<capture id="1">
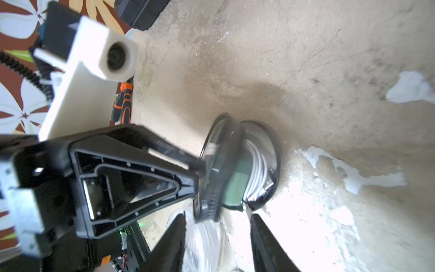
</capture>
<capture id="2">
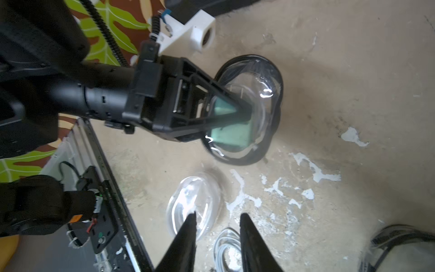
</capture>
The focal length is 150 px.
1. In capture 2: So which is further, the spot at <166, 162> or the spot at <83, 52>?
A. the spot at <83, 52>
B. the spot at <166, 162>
B.
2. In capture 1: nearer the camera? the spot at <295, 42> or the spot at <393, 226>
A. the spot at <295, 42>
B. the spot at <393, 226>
B.
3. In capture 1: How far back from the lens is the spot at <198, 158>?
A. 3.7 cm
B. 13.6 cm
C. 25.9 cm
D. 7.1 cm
B.
